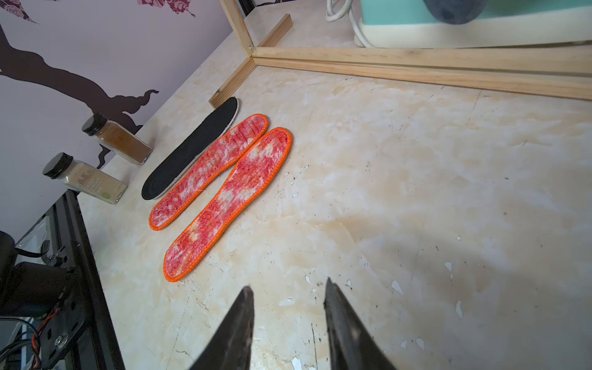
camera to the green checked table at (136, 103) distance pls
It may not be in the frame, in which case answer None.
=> None
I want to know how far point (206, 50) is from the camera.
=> 25.9 inches
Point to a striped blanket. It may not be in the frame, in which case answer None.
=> None
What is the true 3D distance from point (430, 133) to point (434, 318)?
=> 6.6 inches
